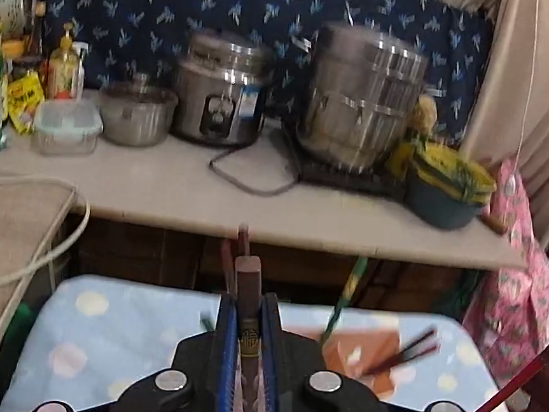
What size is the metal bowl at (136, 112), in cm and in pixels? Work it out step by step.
True span ≈ 14.7 cm
Edge pixels: (138, 82), (138, 146)
Span in pixels = 146 - 82 = 64 px
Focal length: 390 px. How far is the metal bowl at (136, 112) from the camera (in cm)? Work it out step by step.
Distance = focal length * true span / span in pixels = 390 * 14.7 / 64 = 89.6 cm
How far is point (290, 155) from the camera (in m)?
1.03
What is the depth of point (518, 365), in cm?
90.2
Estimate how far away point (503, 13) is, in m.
0.94
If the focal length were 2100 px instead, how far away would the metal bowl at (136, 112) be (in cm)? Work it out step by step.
Distance = focal length * true span / span in pixels = 2100 * 14.7 / 64 = 482.3 cm
